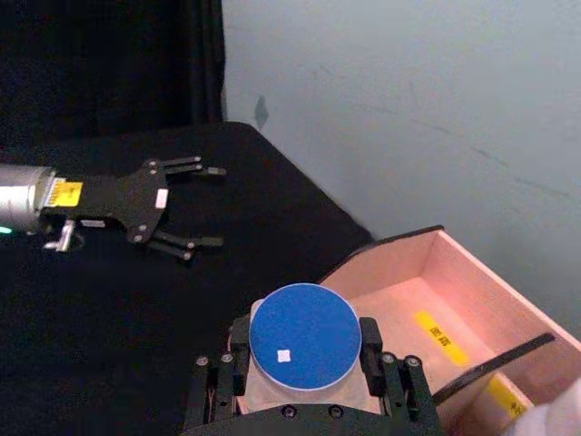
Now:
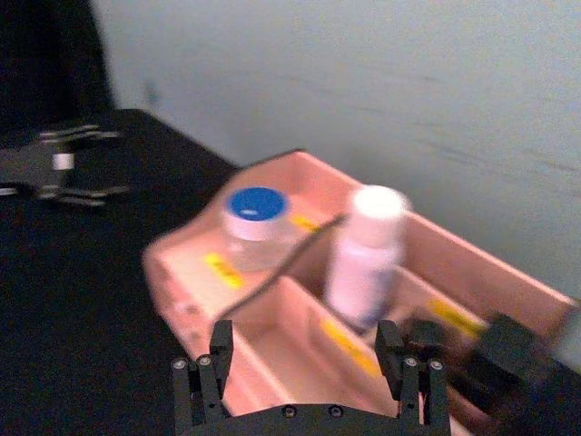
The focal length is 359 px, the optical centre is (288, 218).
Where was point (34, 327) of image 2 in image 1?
[100, 373]
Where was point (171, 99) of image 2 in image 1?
[281, 120]
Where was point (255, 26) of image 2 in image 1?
[401, 59]
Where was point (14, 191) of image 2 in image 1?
[107, 224]
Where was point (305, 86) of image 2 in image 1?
[454, 140]
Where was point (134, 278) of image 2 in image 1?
[212, 334]
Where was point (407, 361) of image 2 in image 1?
on the gripper
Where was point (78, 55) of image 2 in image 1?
[199, 64]
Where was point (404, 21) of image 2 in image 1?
out of view
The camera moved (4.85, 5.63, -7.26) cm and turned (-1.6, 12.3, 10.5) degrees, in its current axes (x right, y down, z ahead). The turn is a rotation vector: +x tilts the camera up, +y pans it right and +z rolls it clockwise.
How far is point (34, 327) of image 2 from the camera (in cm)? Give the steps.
In image 1: (100, 373)
Lens distortion: small
Corrected for the turn = (100, 373) rotated by (1.6, -12.3, -10.5) degrees = (29, 425)
Disparity in y = 425 - 327 = 98 px
Pixels from centre = 425 - 218 = 207 px
Depth = (focal length * move down - pixels from centre * move ahead) / disparity = (359 * 5.63 - 207 * (-7.26)) / 98 = (2021.17 - (-1502.82)) / 98 = 3523.99 / 98 = 36.0 cm
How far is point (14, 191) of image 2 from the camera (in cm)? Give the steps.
In image 1: (107, 224)
Lens distortion: small
Corrected for the turn = (107, 224) rotated by (1.6, -12.3, -10.5) degrees = (2, 260)
Disparity in y = 260 - 191 = 69 px
Pixels from centre = 260 - 218 = 42 px
Depth = (focal length * move down - pixels from centre * move ahead) / disparity = (359 * 5.63 - 42 * (-7.26)) / 69 = (2021.17 - (-304.92)) / 69 = 2326.09 / 69 = 33.7 cm
